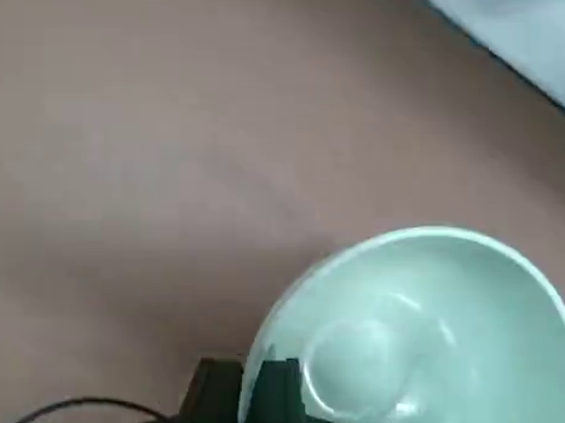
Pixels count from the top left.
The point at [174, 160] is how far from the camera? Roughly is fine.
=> The camera is 24 cm from the point at [174, 160].
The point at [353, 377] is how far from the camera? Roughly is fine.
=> The camera is 18 cm from the point at [353, 377].
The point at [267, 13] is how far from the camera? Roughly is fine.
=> The camera is 25 cm from the point at [267, 13].
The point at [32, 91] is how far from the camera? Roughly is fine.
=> The camera is 23 cm from the point at [32, 91].
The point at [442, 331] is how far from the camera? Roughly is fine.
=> The camera is 18 cm from the point at [442, 331].
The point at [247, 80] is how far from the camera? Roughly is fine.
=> The camera is 25 cm from the point at [247, 80].
